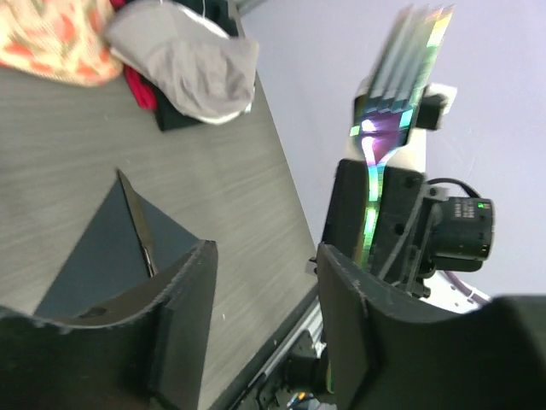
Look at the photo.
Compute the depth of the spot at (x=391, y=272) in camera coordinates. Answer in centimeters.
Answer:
Approximately 23.2 cm
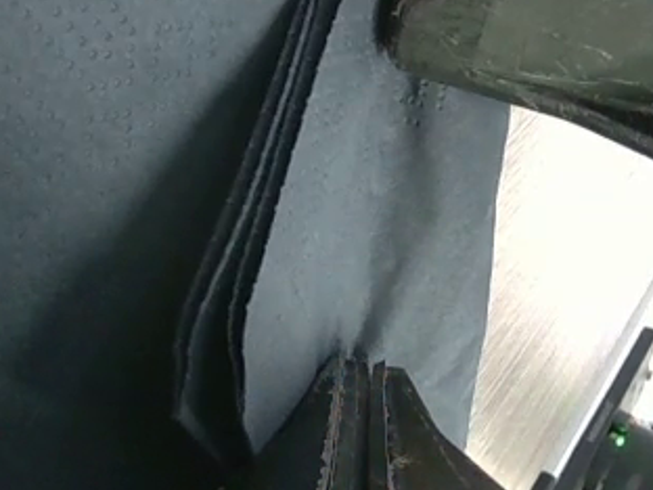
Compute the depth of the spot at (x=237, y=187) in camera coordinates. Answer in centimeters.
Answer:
Approximately 10.6 cm
